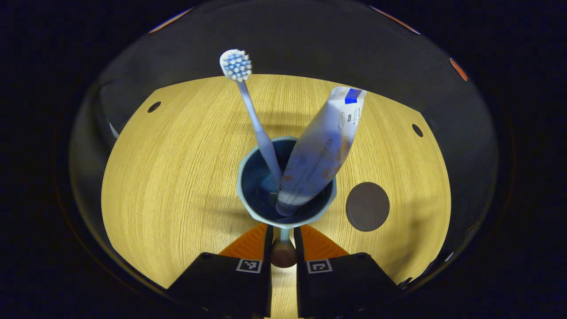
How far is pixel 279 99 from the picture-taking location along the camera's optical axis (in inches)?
12.00

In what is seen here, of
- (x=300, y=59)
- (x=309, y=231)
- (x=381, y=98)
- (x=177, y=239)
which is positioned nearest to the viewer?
(x=309, y=231)

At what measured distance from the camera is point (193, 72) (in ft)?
0.913

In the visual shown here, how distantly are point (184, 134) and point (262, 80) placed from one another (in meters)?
0.258

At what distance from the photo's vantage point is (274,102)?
30.0 centimetres

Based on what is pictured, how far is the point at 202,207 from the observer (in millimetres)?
200

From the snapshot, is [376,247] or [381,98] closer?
[376,247]

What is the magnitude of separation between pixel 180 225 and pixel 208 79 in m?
0.463

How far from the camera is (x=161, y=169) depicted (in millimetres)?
220

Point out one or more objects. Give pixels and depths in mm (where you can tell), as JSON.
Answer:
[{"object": "toothbrush", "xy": [250, 106]}, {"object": "toothpaste tube", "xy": [321, 150]}, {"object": "tabletop", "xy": [177, 177], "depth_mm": 218}, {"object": "cup", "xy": [258, 188]}, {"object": "round dark coaster", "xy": [367, 207], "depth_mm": 214}]

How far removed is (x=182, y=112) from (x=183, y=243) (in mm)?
347

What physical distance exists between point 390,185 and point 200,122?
1.452ft

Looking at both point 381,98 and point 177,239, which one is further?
point 381,98

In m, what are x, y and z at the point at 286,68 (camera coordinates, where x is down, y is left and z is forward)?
(-0.272, -0.010, 0.285)

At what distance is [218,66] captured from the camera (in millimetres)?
278

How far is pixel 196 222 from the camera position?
7.42 inches

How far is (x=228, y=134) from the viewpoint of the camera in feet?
0.851

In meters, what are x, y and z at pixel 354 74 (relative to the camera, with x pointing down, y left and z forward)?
(-0.260, -0.184, 0.261)
